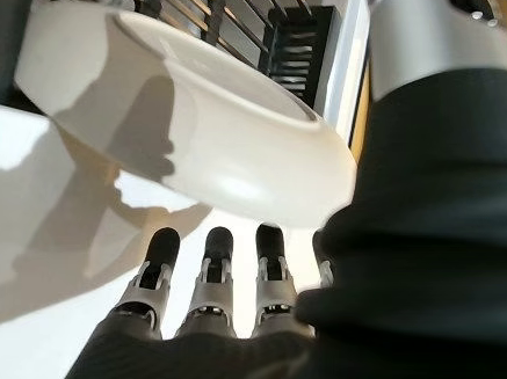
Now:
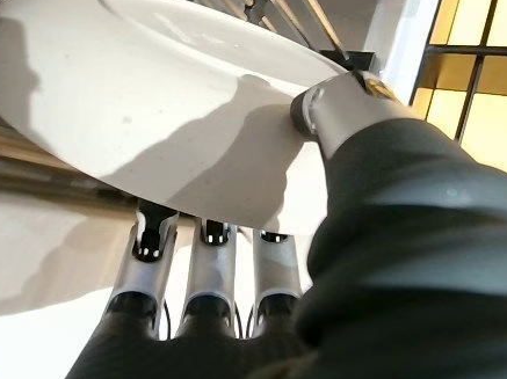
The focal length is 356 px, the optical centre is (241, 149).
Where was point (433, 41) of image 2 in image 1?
out of view
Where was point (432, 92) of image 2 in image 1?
hidden
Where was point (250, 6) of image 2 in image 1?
out of view
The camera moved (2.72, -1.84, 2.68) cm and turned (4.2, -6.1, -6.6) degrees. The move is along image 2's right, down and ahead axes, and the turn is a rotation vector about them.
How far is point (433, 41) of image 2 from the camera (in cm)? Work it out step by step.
Match in image 1: out of view, so can't triangulate
Depth by eye: about 51.9 cm
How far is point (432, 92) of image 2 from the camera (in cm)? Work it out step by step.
Match in image 1: hidden, so can't triangulate
Depth by eye: about 50.6 cm
